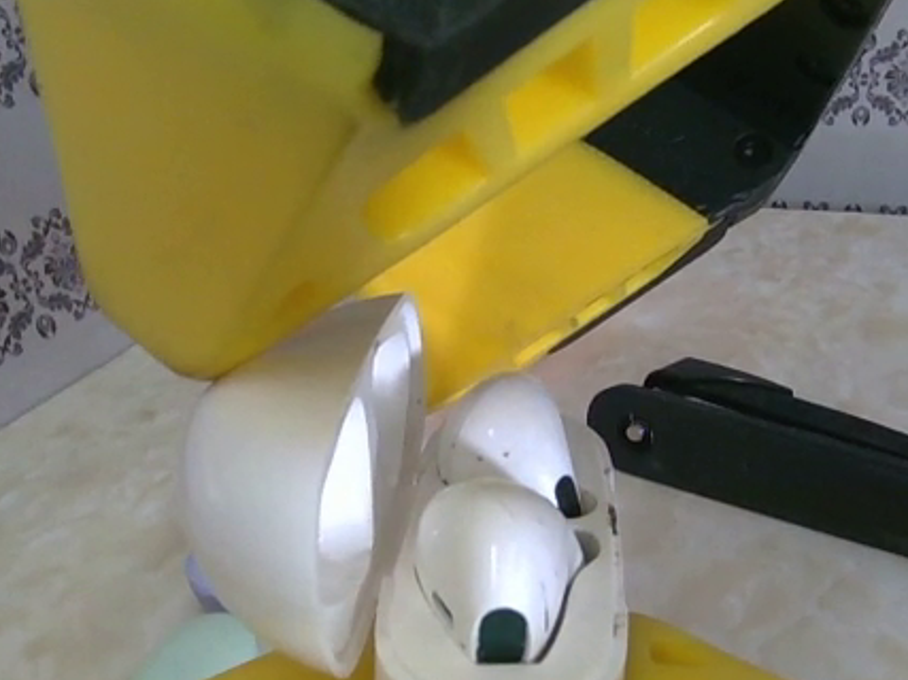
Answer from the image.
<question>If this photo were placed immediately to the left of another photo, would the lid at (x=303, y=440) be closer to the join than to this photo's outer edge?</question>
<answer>No.</answer>
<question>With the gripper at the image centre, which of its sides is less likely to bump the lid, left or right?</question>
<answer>Right.</answer>
